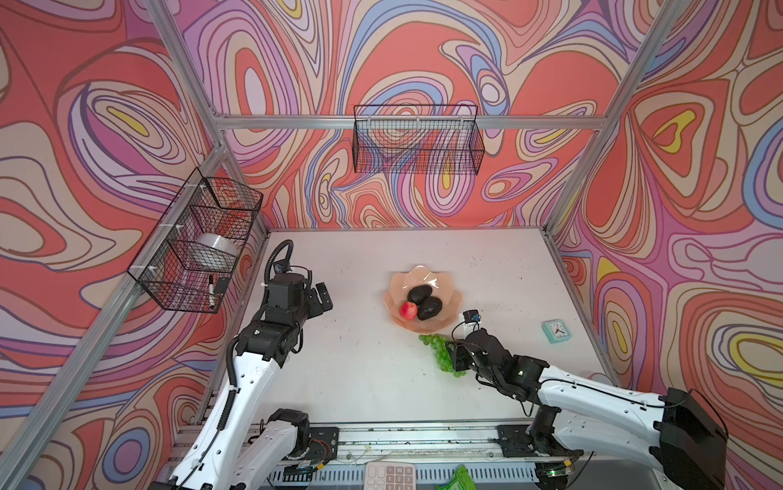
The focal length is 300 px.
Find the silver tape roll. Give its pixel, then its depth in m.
(220, 241), 0.752 m
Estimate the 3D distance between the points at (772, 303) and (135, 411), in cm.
125.3
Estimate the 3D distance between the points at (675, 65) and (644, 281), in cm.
53.3
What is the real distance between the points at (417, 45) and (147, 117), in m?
0.684
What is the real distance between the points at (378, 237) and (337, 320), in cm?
42.4
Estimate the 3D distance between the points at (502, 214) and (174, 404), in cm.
124.6
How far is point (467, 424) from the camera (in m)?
0.788
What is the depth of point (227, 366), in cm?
46.1
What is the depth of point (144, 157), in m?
0.672
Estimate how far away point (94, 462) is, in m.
0.551
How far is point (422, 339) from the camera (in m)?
0.919
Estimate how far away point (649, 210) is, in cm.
78.5
